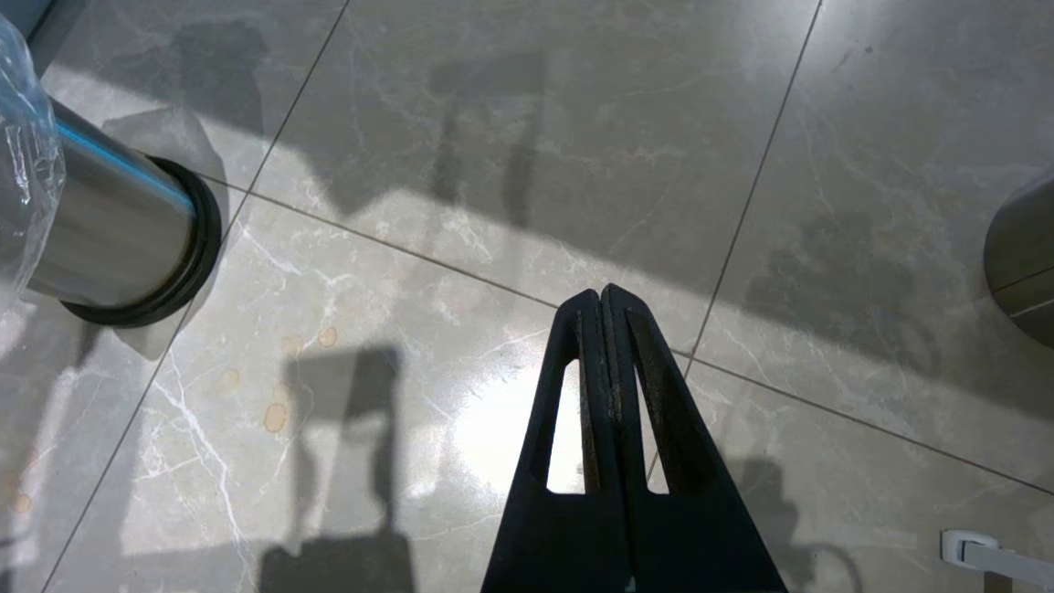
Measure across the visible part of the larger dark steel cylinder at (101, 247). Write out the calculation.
True size ≈ 19.7 cm
Opposite edges: (70, 309), (146, 158)
Size in pixels = √((146 − 70)² + (309 − 158)²) = 169 px
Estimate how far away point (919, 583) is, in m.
0.587
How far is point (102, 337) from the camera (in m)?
0.712
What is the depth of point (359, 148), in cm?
73.0
